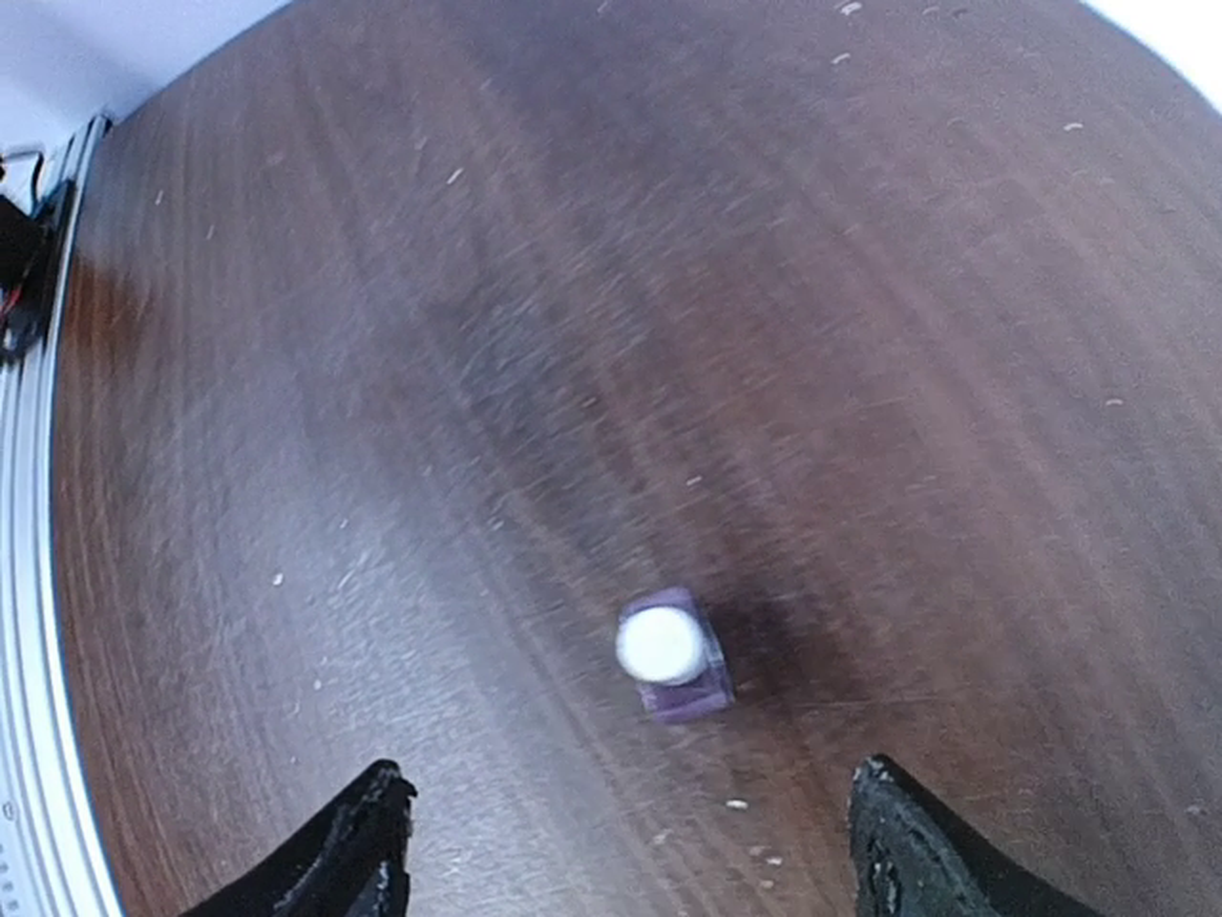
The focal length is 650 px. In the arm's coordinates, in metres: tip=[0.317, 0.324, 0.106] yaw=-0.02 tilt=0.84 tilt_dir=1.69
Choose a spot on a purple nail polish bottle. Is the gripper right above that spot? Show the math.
Purple nail polish bottle: at (669, 648)
Going straight down, the gripper lands at: (682, 763)
Gap right in the picture ≈ 0.003 m
Gap up in the picture ≈ 0.028 m
Picture right, in the arm's axes = (cos(yaw), sin(yaw)) = (cos(-0.02), sin(-0.02)) = (1.000, -0.020)
Picture up, in the arm's axes = (-sin(yaw), cos(yaw)) = (0.020, 1.000)
Move = gap right · picture right + gap up · picture up = 0.003 · (1.000, -0.020) + 0.028 · (0.020, 1.000) = (0.004, 0.028) m
Goal = tip + move = (0.317, 0.324) + (0.004, 0.028) = (0.321, 0.352) m
Distance to move = √(0.004² + 0.028²) = 0.028 m
Lined up (within 0.02 m)? 0.028 ≥ 0.02, so no
